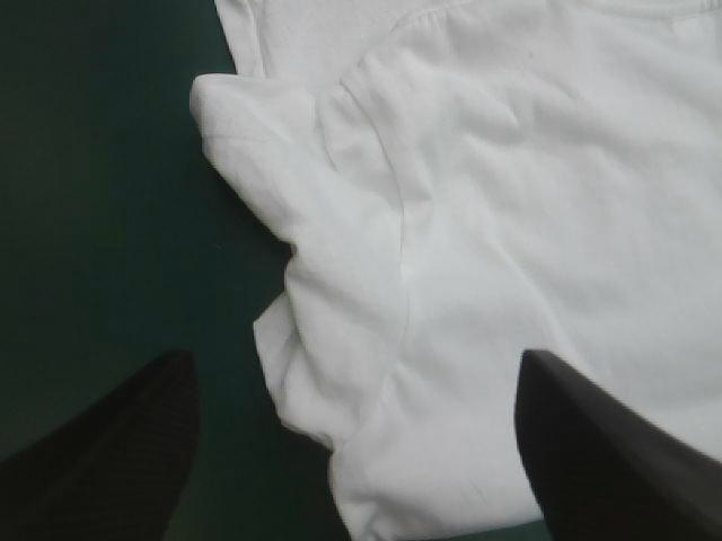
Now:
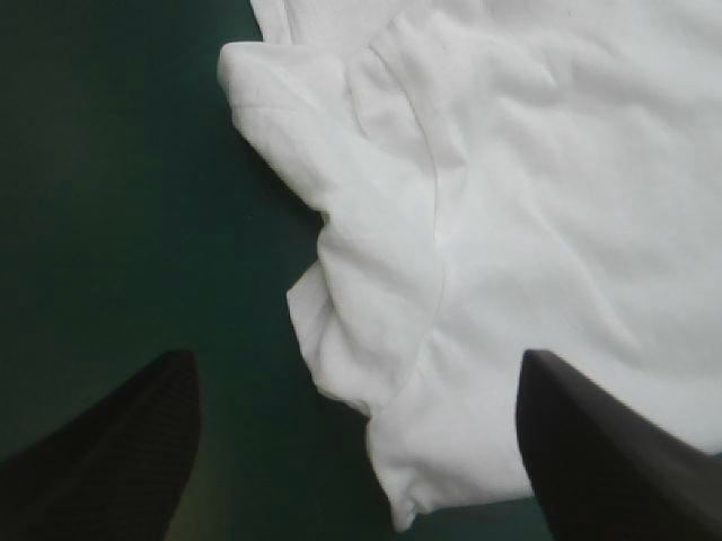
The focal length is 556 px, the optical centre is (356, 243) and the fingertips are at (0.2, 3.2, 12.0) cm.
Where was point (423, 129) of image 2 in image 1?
[391, 164]
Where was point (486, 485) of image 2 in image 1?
[447, 518]
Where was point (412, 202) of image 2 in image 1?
[379, 235]
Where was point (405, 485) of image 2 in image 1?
[367, 519]
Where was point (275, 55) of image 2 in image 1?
[248, 89]
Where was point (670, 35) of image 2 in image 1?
[627, 80]
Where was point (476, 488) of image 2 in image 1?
[437, 521]
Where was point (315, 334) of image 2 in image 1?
[280, 365]
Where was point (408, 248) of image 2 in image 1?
[374, 281]
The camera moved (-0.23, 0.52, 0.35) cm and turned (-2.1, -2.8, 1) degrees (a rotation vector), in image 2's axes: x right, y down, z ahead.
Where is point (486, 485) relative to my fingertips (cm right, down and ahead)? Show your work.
Same point in image 1: (447, 518)
Lens distortion: small
Corrected for the turn = (447, 518) rotated by (2.1, 2.8, -1) degrees = (478, 494)
Disparity in y = 494 - 485 = 9 px, too small to triangulate
Depth by eye ≈ 21.7 cm
Right of the camera = (x - centre x) · depth / focal length = (486 - 356) · 21.7 / 556 = 5.1 cm
Down from the camera = (y - centre y) · depth / focal length = (485 - 243) · 21.7 / 556 = 9.4 cm
Offset = (right, down, depth) - fingertips = (5.1, 9.4, 21.7) - (0.2, 3.2, 12.0) = (4.9, 6.2, 9.7) cm
Is that point where the fingertips would close? no
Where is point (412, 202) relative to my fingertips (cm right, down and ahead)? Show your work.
Same point in image 1: (379, 235)
Lens distortion: small
Corrected for the turn = (379, 235) rotated by (2.1, 2.8, -1) degrees = (406, 214)
Disparity in y = 214 - 202 = 12 px
Pixels from centre = 214 - 243 = -29 px
Depth = (focal length · move down - pixels from centre · move ahead) / disparity = (556 · 0.52 - (-29) · 0.35) / 12 = (289.12 - (-10.15)) / 12 = 299.27 / 12 = 24.9 cm
Right of the camera = (x - centre x) · depth / focal length = (412 - 356) · 24.9 / 556 = 2.5 cm
Down from the camera = (y - centre y) · depth / focal length = (202 - 243) · 24.9 / 556 = -1.8 cm
Offset = (right, down, depth) - fingertips = (2.5, -1.8, 24.9) - (0.2, 3.2, 12.0) = (2.3, -5.0, 12.9) cm
Is that point where the fingertips would close? no
